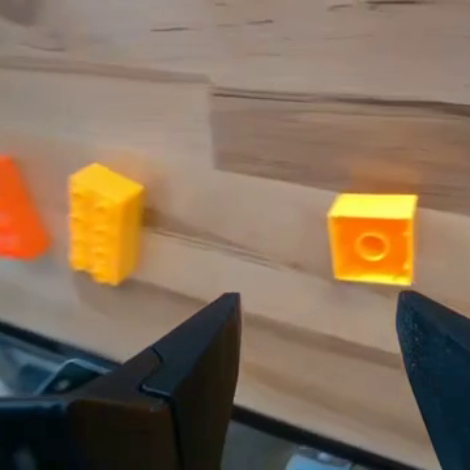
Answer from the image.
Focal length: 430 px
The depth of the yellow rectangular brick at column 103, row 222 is 22.3 centimetres.
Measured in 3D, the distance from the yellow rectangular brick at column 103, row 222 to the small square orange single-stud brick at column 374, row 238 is 14.1 centimetres.
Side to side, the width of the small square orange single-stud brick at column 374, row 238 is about 3.4 centimetres.
